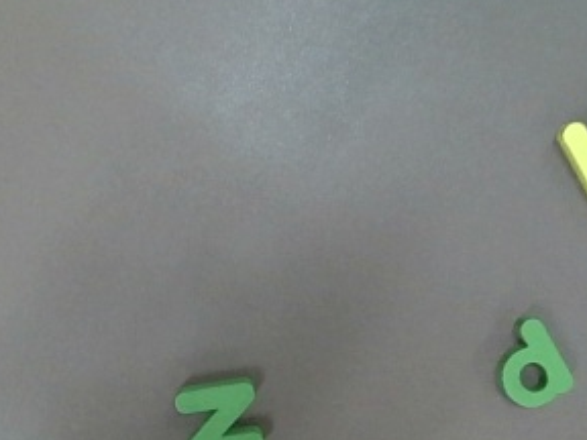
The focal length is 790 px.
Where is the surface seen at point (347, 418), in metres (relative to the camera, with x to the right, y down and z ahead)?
(0.021, 0.079, 0.309)

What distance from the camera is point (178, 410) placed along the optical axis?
0.986 feet

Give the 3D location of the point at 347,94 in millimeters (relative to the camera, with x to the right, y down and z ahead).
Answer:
(19, -45, 303)

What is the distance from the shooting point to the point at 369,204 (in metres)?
0.305

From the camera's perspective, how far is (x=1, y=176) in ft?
0.975

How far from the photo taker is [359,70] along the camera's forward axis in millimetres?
302

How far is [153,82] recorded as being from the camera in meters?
0.298

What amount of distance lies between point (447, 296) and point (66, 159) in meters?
0.154

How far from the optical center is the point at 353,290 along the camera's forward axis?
0.306 m

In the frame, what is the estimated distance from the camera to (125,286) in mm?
302

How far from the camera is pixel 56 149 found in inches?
11.72

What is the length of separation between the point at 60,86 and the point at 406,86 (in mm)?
128

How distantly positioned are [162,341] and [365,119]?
0.115 m

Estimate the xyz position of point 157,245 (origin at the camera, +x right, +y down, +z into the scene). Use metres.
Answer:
(-0.052, 0.010, 0.302)

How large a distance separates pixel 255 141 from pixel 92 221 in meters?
0.069

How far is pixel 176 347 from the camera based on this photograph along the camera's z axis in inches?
11.98

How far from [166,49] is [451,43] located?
10.4 cm

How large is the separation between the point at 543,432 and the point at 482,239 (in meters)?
0.082
